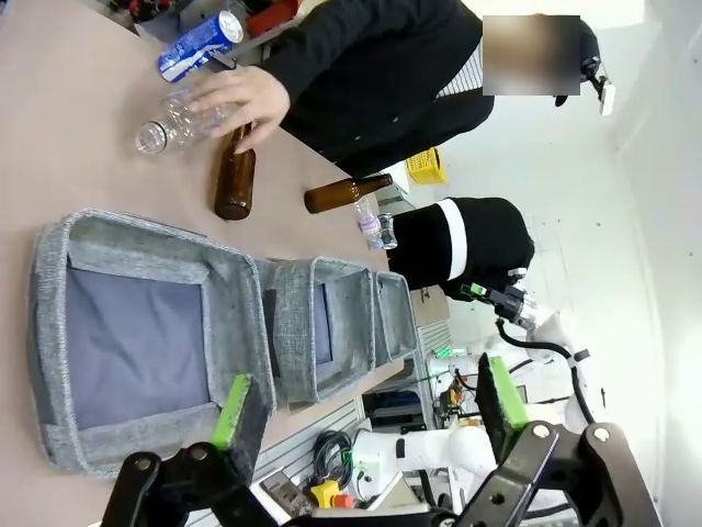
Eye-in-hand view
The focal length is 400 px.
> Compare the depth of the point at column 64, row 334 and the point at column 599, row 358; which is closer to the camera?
point at column 64, row 334
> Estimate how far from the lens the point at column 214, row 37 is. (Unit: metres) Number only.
0.44
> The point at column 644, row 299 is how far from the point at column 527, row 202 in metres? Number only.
1.39
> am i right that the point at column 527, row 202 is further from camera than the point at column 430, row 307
yes
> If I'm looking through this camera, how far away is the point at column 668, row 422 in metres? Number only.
2.59
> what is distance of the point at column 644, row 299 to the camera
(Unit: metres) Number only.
2.80
